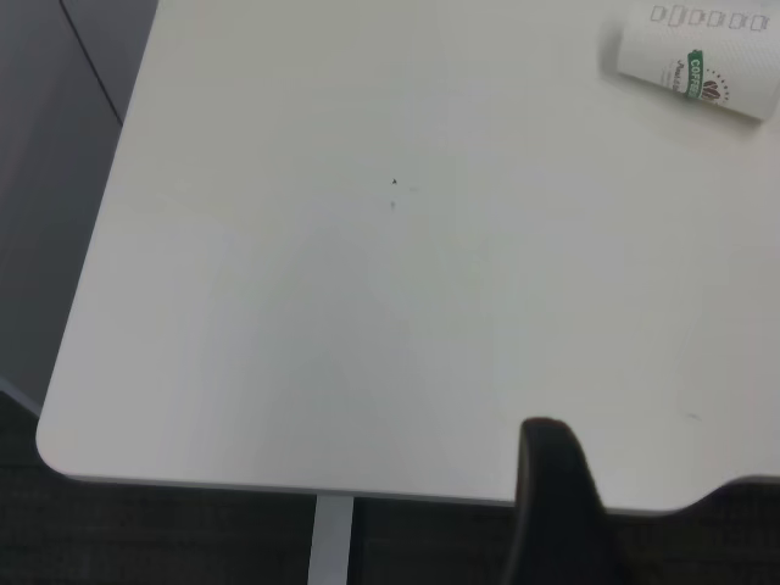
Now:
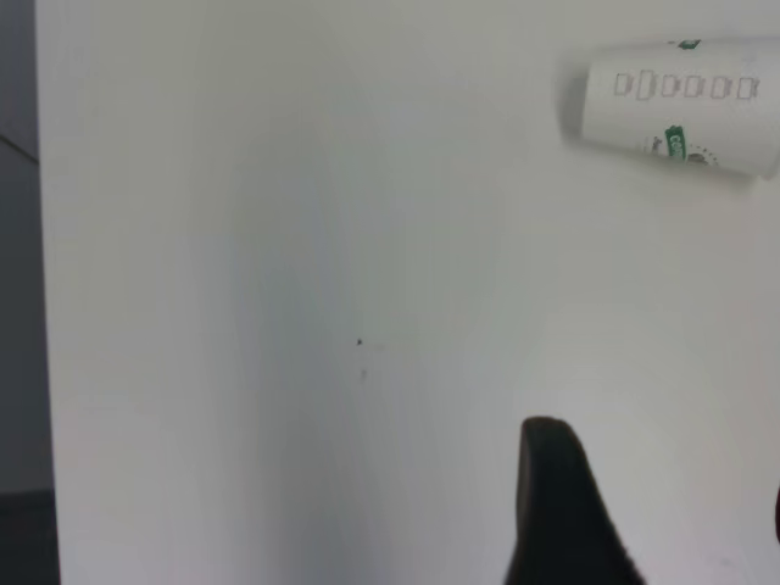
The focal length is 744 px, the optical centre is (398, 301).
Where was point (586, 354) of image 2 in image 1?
[585, 232]
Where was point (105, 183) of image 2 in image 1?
[201, 26]
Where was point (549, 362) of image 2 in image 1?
[550, 232]
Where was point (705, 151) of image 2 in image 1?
[718, 77]
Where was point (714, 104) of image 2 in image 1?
[731, 33]
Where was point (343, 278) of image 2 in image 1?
[384, 134]
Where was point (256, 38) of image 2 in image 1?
out of view
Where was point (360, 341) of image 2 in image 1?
[386, 184]
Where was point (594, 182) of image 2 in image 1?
[617, 109]
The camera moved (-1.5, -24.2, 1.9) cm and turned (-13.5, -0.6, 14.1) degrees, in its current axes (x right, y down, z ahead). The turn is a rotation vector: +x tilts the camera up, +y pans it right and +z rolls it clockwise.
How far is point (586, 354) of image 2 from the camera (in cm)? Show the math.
Match in image 1: (585, 232)
Lens distortion: small
Without the rotation = (585, 232) rotated by (13.5, 0.6, -14.1) degrees = (558, 1)
Shift in y = 1 - 354 = -353 px
Pixels from centre = 1 - 301 = -300 px
Depth = (focal length * move down - pixels from centre * move ahead) / shift = (744 * (-24.2) - (-300) * 1.9) / (-353) = (-18004.8 - (-570)) / (-353) = -17434.8 / (-353) = 49.4 cm
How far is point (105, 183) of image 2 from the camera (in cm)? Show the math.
Match in image 1: (201, 26)
Lens distortion: small
Without the rotation = (201, 26) rotated by (13.5, 0.6, -14.1) degrees = (96, -128)
Shift in y = -128 - 183 = -311 px
Pixels from centre = -128 - 301 = -429 px
Depth = (focal length * move down - pixels from centre * move ahead) / shift = (744 * (-24.2) - (-429) * 1.9) / (-311) = (-18004.8 - (-815.1)) / (-311) = -17189.7 / (-311) = 55.3 cm
